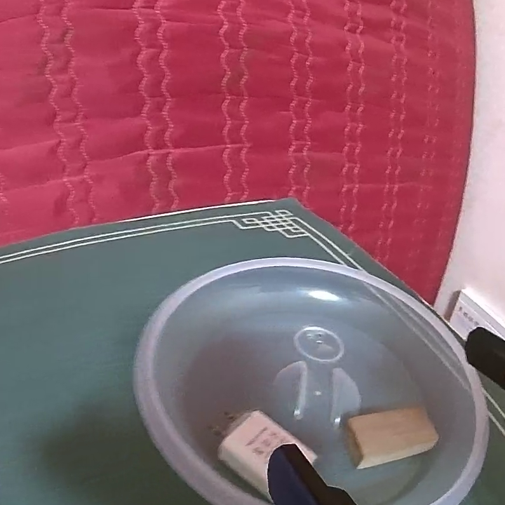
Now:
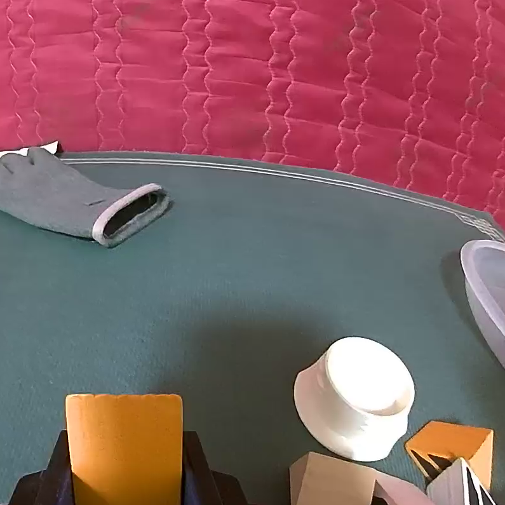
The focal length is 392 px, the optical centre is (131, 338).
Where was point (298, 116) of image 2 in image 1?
[13, 187]
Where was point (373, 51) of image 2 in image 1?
[79, 78]
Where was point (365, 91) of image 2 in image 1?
[83, 127]
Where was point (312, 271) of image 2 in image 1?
out of view
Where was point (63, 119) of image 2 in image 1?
out of view
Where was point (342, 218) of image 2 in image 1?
[40, 303]
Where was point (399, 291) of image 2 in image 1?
[64, 396]
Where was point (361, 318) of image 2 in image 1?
out of view
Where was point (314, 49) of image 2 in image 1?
[9, 108]
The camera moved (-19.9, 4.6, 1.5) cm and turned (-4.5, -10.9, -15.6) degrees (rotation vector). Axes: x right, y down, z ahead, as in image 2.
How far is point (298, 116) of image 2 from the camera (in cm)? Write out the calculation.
Match in image 1: (13, 187)
Lens distortion: too large to triangulate
Depth by eye ≈ 37.9 cm
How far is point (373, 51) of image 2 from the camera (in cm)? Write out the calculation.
Match in image 1: (79, 78)
Lens distortion: too large to triangulate
Depth by eye ≈ 30.1 cm
